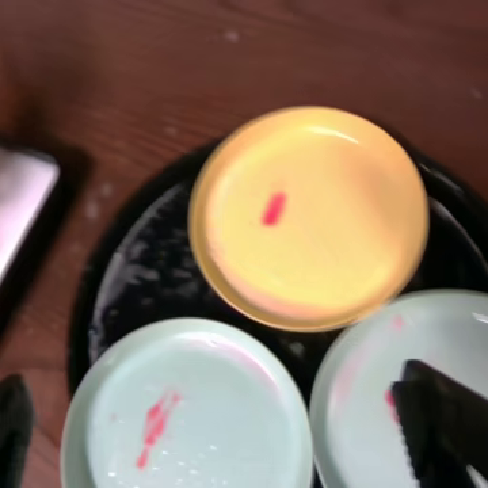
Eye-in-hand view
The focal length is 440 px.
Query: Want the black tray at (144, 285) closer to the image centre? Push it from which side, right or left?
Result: left
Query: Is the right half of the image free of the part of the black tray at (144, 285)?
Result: yes
